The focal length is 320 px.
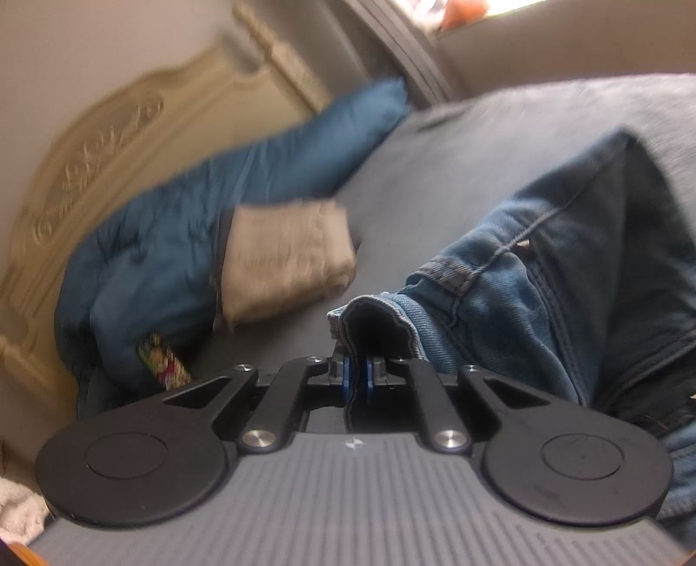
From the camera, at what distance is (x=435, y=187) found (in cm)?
54.4

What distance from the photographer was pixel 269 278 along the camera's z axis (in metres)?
0.53

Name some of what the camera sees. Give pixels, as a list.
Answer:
- jeans [543, 278]

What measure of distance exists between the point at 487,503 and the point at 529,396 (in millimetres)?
37

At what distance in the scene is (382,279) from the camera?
46.7 centimetres

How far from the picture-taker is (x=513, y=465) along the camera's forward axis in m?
0.05

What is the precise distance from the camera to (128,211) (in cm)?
84.8

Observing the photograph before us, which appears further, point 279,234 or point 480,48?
point 480,48

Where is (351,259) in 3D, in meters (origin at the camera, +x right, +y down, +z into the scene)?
(-0.001, -0.013, 0.528)

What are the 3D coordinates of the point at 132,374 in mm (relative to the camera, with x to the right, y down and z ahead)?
(-511, 248, 595)

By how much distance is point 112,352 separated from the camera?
57.8cm

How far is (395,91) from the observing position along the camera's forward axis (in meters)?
1.00

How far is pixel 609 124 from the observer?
13.75 inches

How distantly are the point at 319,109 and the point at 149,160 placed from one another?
2.477 feet

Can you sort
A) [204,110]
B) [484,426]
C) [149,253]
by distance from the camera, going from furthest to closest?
[204,110] → [149,253] → [484,426]

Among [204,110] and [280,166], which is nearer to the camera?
[280,166]

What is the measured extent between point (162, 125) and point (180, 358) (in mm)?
896

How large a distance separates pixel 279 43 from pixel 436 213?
122.0 centimetres
